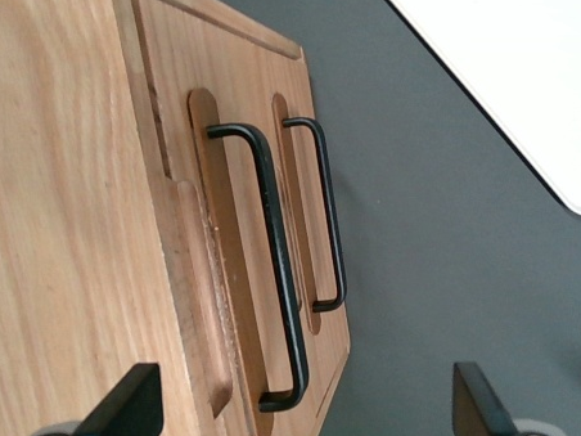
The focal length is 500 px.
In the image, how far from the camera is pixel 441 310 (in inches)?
21.39

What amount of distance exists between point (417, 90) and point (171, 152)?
0.335 metres

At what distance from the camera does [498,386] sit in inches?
21.33

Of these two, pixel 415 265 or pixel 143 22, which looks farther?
pixel 415 265

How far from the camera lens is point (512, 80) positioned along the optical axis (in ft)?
1.543

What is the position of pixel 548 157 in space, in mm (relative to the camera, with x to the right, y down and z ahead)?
(259, -61, 475)

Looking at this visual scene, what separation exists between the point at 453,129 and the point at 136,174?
14.56 inches

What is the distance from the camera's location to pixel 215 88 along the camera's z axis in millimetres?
297

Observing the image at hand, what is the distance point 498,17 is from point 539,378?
0.386 meters

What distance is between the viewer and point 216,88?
299 millimetres

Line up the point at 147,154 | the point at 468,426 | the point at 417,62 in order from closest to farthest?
the point at 468,426
the point at 147,154
the point at 417,62

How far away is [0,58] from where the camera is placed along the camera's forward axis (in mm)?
232

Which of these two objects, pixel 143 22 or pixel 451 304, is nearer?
pixel 143 22

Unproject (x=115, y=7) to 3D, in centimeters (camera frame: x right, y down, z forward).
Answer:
(-7.4, -9.0, 21.4)

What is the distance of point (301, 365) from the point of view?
0.288 m

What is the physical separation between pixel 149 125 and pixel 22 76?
0.200 feet

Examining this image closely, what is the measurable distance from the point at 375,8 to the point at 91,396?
0.430 metres

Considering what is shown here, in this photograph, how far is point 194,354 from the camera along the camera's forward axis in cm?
24.5

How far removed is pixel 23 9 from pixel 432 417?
555mm

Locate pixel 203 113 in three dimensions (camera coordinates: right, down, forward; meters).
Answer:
(-0.047, -0.057, 0.272)

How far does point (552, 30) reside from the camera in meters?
0.451

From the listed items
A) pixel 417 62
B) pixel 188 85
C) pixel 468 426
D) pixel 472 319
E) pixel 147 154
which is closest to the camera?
pixel 468 426

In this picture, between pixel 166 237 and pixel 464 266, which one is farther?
pixel 464 266
